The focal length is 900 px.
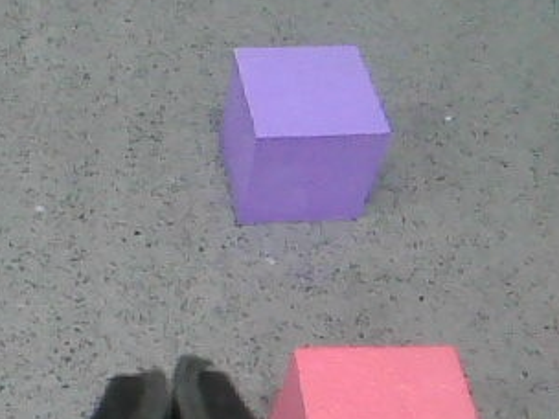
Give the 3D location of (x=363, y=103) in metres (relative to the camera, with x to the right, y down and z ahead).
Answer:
(0.037, -0.048, 0.416)

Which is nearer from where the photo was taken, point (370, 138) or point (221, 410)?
point (221, 410)

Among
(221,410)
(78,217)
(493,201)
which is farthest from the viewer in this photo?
(493,201)

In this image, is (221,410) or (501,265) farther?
(501,265)

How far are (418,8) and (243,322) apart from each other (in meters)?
0.267

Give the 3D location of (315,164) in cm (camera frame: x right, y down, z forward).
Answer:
(1.6, -2.0, 41.2)

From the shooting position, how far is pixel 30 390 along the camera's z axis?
359 millimetres

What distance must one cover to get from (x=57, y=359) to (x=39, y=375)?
11 mm

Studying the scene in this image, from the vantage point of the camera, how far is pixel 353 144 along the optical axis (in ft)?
1.333

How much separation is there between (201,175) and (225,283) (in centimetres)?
6.8

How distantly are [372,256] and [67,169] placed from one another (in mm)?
155

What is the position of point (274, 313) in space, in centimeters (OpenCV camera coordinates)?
(-0.2, 4.6, 40.3)

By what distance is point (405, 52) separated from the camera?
1.781 ft

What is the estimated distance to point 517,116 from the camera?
0.520 meters

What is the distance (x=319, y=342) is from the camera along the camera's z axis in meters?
0.397

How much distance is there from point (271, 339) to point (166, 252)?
6.5 centimetres

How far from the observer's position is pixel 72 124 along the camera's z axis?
0.463 meters

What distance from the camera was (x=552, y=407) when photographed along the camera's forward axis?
39.6 cm

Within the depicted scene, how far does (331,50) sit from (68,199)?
5.71 inches

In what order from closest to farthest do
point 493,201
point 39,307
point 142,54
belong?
point 39,307 < point 493,201 < point 142,54

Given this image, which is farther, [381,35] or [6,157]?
[381,35]

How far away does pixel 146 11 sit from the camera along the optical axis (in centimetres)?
53.4

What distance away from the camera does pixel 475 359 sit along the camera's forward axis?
406 millimetres
